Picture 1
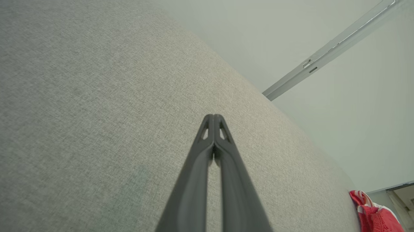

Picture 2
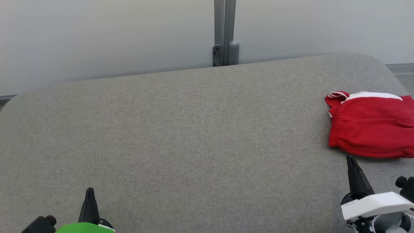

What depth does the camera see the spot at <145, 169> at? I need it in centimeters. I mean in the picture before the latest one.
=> 15.0
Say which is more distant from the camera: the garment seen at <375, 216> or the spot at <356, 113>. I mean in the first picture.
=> spot at <356, 113>
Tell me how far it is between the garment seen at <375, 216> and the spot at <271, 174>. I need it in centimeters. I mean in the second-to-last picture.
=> 36.5
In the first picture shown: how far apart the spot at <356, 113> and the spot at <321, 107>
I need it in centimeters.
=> 15.9
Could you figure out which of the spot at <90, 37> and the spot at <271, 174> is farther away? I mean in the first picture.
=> spot at <271, 174>
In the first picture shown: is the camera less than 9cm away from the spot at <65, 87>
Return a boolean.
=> false
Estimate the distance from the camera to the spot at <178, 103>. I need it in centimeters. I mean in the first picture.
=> 21.6
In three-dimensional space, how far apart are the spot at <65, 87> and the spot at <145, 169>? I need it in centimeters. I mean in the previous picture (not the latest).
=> 11.0
